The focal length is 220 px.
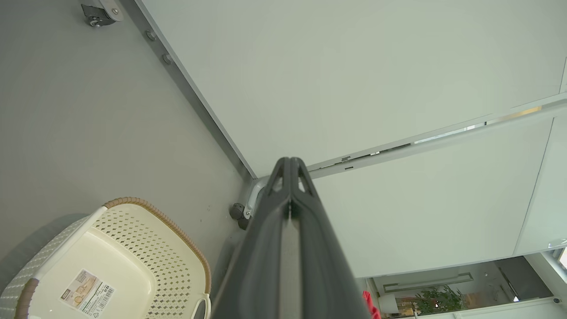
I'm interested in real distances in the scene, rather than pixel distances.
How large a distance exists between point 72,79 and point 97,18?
17.4 centimetres

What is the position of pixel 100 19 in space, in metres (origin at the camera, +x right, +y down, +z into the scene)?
(-0.456, -0.333, 0.514)

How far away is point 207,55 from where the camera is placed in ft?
2.262

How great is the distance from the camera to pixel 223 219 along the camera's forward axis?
0.807 meters

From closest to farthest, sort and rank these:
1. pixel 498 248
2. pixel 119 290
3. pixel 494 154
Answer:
pixel 119 290 < pixel 494 154 < pixel 498 248

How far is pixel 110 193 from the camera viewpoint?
48.1 centimetres

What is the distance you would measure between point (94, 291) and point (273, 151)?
65.3 centimetres

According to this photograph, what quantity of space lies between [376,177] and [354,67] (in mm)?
481

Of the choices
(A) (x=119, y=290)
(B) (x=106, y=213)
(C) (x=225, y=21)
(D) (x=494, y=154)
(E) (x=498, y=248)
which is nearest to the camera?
(B) (x=106, y=213)

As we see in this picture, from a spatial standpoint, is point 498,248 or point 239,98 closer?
point 239,98

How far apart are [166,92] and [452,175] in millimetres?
1137

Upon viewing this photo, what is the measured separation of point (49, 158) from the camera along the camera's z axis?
15.51 inches

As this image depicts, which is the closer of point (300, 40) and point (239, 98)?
point (300, 40)

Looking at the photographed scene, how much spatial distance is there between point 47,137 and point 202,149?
0.439 meters

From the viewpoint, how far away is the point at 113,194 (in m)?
0.486

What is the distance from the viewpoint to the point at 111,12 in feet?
1.705

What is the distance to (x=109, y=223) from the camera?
1.331 feet

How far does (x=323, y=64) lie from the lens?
2.223 feet

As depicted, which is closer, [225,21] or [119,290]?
[119,290]

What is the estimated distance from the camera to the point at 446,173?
880mm

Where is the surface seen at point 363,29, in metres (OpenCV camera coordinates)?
(0.225, -0.351, 0.609)

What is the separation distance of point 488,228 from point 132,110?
5.256 ft

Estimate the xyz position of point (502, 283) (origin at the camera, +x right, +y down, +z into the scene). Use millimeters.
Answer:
(4005, 2407, 3737)
